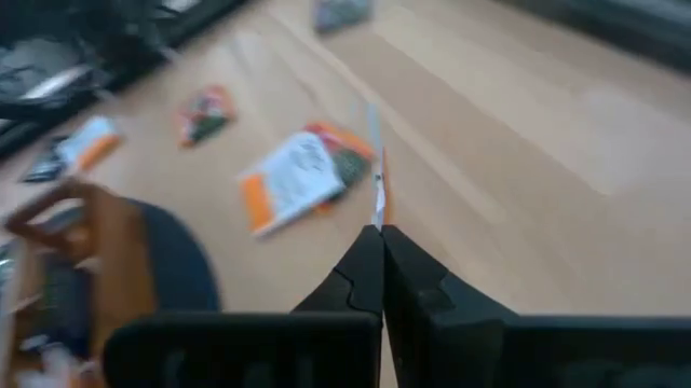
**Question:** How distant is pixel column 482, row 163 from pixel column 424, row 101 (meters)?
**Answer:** about 0.08 m

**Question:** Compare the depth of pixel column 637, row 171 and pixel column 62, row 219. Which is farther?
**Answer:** pixel column 62, row 219

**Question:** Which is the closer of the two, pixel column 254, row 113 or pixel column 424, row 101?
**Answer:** pixel column 424, row 101

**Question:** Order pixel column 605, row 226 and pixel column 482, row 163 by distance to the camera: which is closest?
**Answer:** pixel column 605, row 226

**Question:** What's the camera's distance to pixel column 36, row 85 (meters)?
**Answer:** about 0.55 m

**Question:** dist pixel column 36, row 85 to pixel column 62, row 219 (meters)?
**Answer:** about 0.40 m

